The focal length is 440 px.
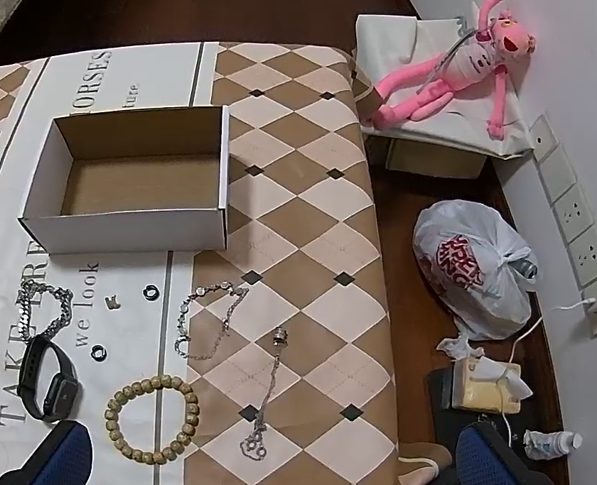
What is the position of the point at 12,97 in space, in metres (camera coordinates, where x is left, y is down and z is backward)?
(0.379, -0.211, -0.479)

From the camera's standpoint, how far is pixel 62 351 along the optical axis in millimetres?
335

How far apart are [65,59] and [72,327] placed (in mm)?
402

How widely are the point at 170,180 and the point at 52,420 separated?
25.7 centimetres

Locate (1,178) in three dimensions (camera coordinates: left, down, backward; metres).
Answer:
(0.337, -0.085, -0.416)

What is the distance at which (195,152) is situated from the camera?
44.6cm

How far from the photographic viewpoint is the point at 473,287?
2.445 feet

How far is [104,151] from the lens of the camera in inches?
16.75

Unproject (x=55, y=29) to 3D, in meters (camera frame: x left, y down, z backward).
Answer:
(0.824, -0.781, -1.238)

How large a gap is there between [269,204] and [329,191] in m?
0.063

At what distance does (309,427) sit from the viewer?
0.334 metres

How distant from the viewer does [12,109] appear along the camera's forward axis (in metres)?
0.468

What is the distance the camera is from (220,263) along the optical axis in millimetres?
395

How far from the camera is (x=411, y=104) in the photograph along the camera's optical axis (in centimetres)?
86.4

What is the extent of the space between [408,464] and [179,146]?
1.293 ft

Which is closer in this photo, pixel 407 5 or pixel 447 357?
pixel 447 357

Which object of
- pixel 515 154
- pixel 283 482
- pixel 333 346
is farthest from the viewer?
pixel 515 154

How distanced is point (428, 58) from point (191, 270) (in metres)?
0.874

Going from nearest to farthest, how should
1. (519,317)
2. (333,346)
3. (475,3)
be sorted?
(333,346) → (519,317) → (475,3)

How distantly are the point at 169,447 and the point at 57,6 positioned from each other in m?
1.686

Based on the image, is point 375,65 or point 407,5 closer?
point 375,65

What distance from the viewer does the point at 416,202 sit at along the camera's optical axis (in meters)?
1.000

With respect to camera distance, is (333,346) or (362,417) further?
(333,346)
